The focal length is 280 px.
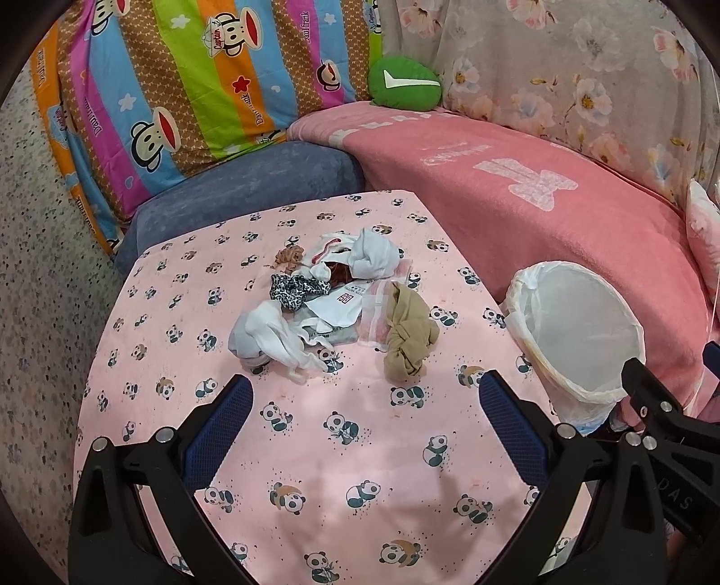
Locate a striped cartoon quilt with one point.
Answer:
(180, 90)

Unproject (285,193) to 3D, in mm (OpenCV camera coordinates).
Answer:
(-222, -280, 707)

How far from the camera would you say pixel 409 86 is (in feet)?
3.210

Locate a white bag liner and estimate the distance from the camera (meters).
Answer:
[581, 333], 0.396 meters

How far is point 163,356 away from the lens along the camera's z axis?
30.6 centimetres

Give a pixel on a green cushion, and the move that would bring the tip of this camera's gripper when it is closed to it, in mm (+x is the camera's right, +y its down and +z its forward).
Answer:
(403, 83), offset (166, -986, 846)

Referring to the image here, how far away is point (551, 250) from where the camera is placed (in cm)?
41.7

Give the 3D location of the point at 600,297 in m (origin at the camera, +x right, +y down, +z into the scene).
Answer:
(0.395, 0.004, 0.343)

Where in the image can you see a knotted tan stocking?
[407, 342]

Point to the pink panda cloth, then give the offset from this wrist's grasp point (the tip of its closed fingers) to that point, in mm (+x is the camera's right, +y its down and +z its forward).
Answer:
(315, 450), offset (-48, 113, 101)

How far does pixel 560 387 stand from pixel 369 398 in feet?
0.700

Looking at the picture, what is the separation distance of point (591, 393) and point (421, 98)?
4.192 ft

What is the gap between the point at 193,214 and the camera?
0.582 meters

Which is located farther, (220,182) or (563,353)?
(220,182)

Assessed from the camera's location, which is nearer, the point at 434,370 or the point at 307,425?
the point at 307,425

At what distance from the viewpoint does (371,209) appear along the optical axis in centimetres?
50.9

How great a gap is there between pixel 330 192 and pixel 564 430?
32.92 inches

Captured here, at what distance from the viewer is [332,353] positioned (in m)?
0.306

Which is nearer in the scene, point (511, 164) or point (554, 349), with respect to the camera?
point (554, 349)

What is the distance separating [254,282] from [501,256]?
460 millimetres

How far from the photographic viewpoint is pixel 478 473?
0.666 ft

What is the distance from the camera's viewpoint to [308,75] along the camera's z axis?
2.679 feet
